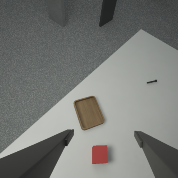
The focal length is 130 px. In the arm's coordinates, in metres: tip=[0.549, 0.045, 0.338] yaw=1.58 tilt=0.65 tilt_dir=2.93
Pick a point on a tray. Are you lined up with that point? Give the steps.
Tray: pixel (88, 113)
Going straight down, the gripper lands at: (86, 157)
Offset right in the image ≈ -0.008 m
Offset up in the image ≈ 0.143 m
Image right, in the arm's axes = (cos(yaw), sin(yaw)) = (cos(1.58), sin(1.58)) = (-0.009, 1.000)
Image up, in the arm's axes = (-sin(yaw), cos(yaw)) = (-1.000, -0.009)
Move = offset right × image right + offset up × image up = -0.008 × (-0.009, 1.000) + 0.143 × (-1.000, -0.009) = (-0.143, -0.009) m
New position = tip + move = (0.549, 0.045) + (-0.143, -0.009) = (0.406, 0.036) m
Length of the move = √((-0.143)² + (-0.009)²) = 0.143 m
Lined up (within 0.02 m)? 0.143 ≥ 0.02, so no
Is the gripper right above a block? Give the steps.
Block: pixel (100, 154)
Going straight down, the gripper lands at: (86, 157)
Offset right in the image ≈ 0.034 m
Offset up in the image ≈ 0.007 m
Image right, in the arm's axes = (cos(yaw), sin(yaw)) = (cos(1.58), sin(1.58)) = (-0.009, 1.000)
Image up, in the arm's axes = (-sin(yaw), cos(yaw)) = (-1.000, -0.009)
Move = offset right × image right + offset up × image up = 0.034 × (-0.009, 1.000) + 0.007 × (-1.000, -0.009) = (-0.007, 0.034) m
New position = tip + move = (0.549, 0.045) + (-0.007, 0.034) = (0.542, 0.079) m
Length of the move = √((-0.007)² + 0.034²) = 0.035 m
Lined up (within 0.02 m)? 0.035 ≥ 0.02, so no
